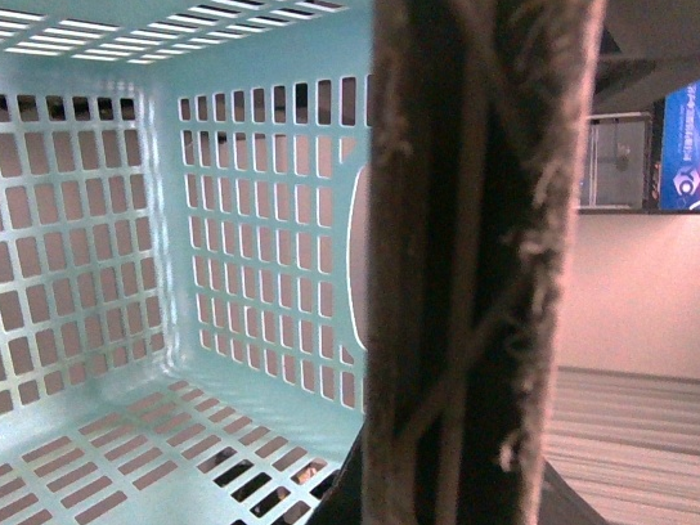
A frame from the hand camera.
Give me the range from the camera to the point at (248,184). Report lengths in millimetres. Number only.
312
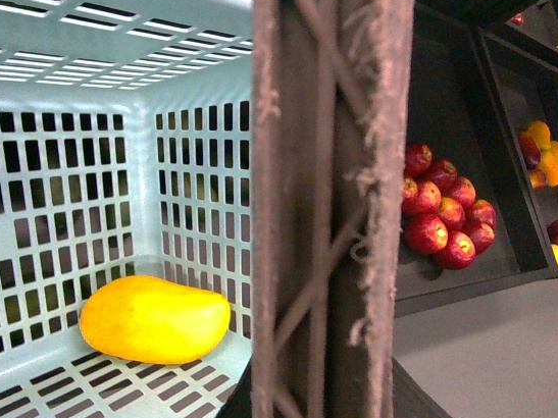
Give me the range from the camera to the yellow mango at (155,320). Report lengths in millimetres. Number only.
285
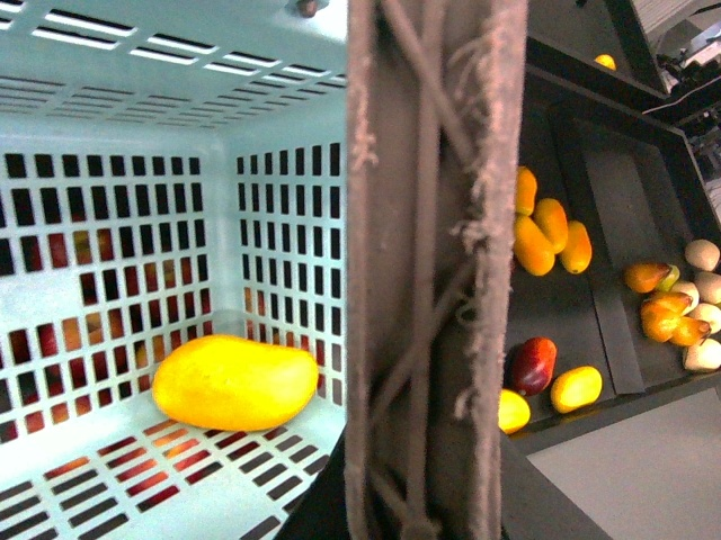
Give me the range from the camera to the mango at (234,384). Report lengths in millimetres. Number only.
291
